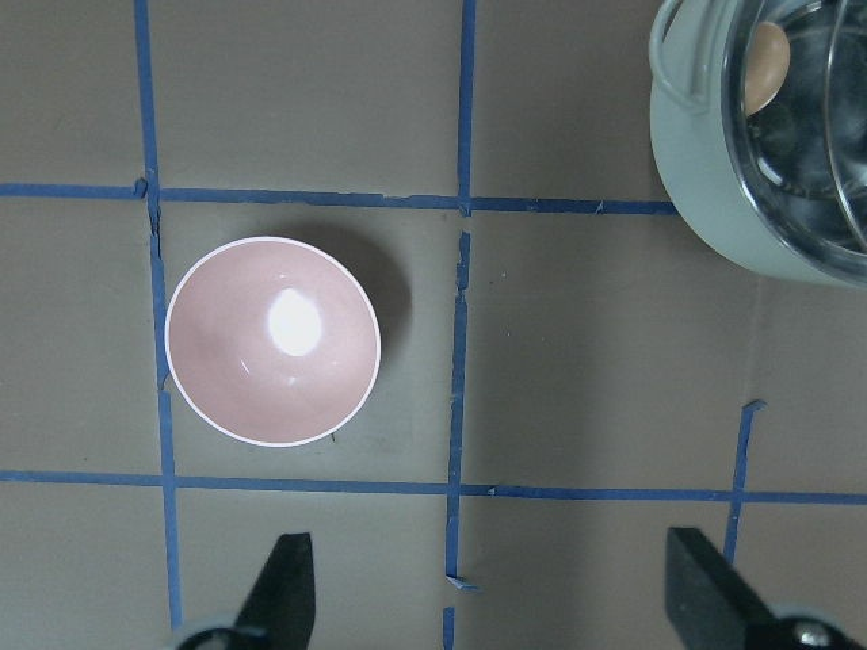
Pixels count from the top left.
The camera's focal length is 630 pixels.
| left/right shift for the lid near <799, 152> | right: 9.2 inches |
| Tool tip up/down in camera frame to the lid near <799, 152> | up |
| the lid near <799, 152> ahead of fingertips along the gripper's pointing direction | 11.4 inches |
